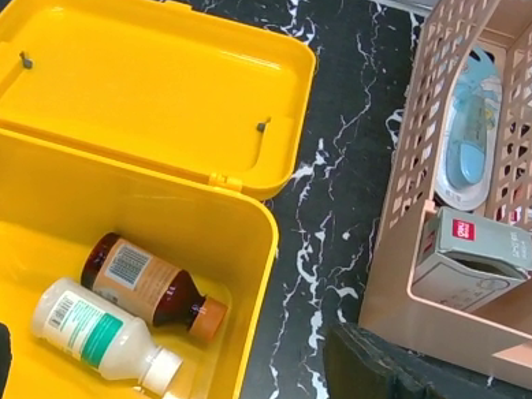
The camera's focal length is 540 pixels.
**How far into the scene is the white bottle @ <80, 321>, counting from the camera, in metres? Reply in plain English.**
The white bottle @ <80, 321> is at a depth of 0.342 metres.

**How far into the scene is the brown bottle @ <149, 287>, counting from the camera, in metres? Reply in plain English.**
The brown bottle @ <149, 287> is at a depth of 0.355 metres.

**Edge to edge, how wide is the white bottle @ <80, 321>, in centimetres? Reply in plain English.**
Measured across, the white bottle @ <80, 321> comes to 4.0 centimetres.

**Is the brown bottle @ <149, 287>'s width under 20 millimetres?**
no

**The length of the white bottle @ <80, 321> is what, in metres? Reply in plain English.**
Based on the photo, the length of the white bottle @ <80, 321> is estimated at 0.099 metres.

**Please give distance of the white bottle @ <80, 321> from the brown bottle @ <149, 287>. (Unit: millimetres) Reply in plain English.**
The distance of the white bottle @ <80, 321> from the brown bottle @ <149, 287> is about 50 millimetres.

